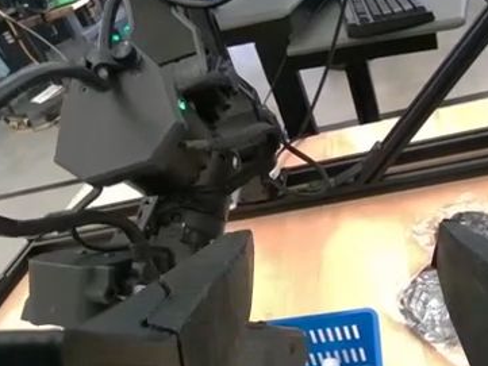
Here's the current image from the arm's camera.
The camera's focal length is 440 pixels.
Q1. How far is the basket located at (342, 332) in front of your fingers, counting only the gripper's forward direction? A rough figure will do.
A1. 18 centimeters along the approach axis.

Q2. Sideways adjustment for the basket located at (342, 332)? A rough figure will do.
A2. 2 centimeters to the right or so.

